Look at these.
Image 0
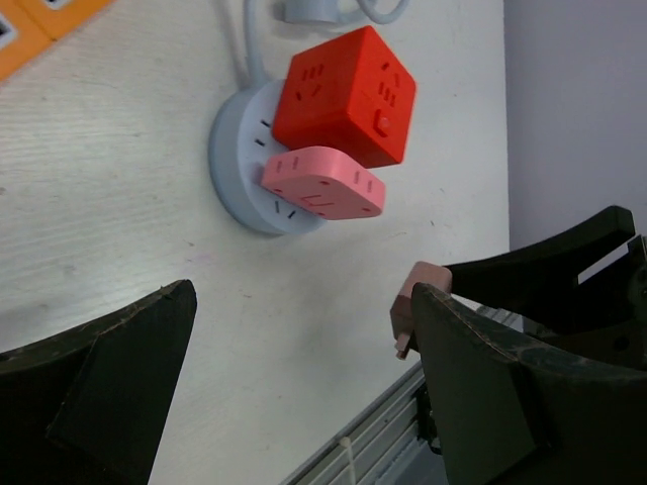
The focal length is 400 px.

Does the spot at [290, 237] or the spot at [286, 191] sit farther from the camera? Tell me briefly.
Probably the spot at [290, 237].
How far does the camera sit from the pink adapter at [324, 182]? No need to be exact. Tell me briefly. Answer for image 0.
8 inches.
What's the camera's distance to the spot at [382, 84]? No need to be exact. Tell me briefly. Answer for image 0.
Somewhere near 9 inches.
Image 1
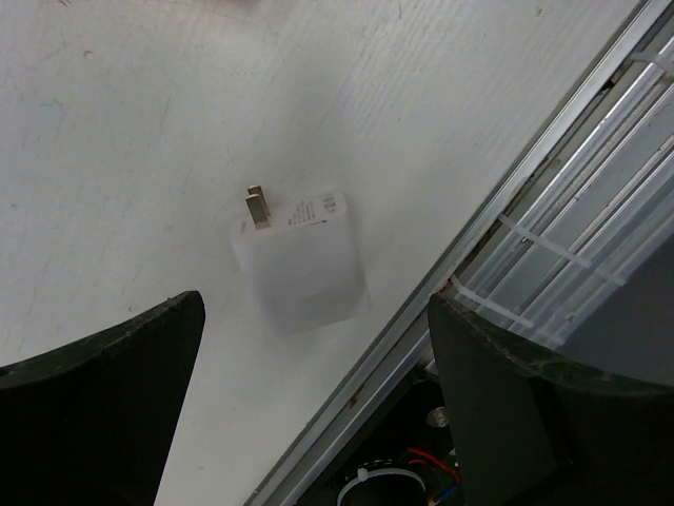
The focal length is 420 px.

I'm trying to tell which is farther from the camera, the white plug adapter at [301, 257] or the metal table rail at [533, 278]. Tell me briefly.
The metal table rail is the farther one.
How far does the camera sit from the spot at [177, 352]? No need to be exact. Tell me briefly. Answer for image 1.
The spot at [177, 352] sits about 5 inches away.
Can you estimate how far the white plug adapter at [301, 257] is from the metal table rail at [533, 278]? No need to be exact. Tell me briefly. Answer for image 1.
roughly 6 inches
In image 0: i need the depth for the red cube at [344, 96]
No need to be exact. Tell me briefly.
About 8 inches.
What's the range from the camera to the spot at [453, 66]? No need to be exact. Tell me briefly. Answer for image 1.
7 inches or so.
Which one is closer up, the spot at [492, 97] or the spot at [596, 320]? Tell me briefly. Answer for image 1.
The spot at [492, 97].
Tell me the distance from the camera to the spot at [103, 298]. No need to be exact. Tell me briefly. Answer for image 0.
Roughly 8 inches.
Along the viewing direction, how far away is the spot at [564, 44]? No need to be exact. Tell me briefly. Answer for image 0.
24 inches.
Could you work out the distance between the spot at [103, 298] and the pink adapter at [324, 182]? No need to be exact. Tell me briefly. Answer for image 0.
5 inches
